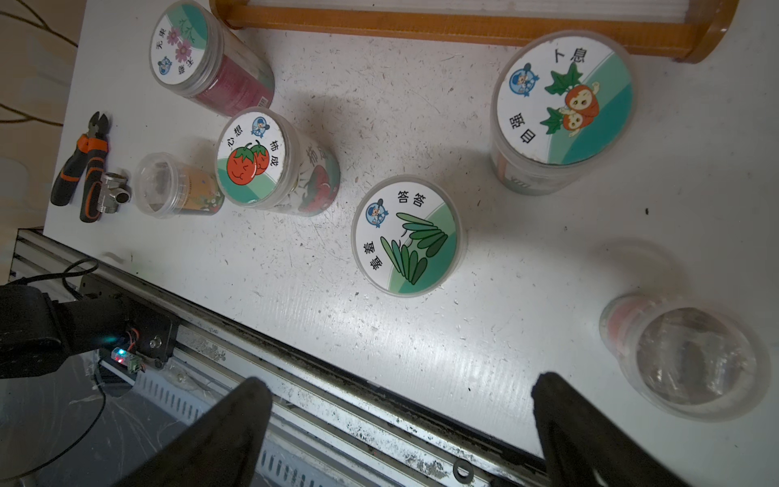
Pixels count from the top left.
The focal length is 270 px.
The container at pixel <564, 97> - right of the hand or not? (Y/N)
Y
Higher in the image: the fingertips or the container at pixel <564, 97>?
In the image, the container at pixel <564, 97> appears higher than the fingertips.
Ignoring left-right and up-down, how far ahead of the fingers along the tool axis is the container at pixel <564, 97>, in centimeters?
Roughly 13 cm ahead of the tips.
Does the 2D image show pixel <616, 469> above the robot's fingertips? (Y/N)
N.
